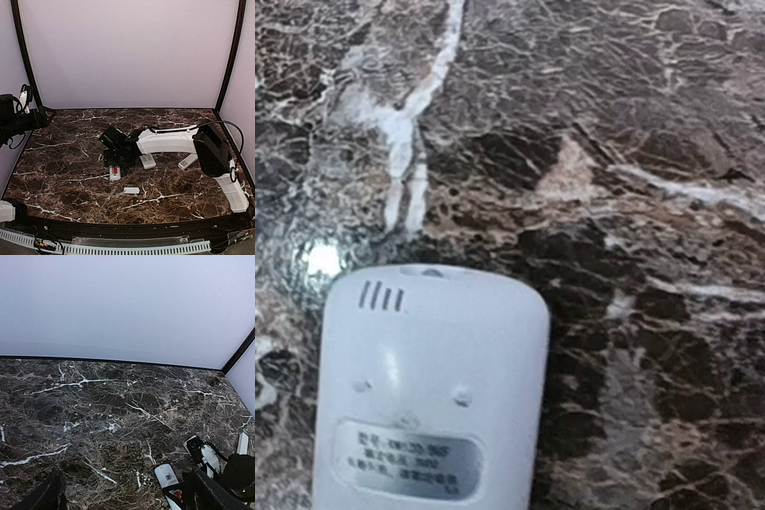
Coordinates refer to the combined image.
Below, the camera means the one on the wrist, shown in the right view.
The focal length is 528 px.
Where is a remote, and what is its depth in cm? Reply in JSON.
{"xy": [418, 444], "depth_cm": 8.9}
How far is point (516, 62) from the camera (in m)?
0.113
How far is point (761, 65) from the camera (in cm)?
10.1
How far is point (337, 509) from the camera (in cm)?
9.4
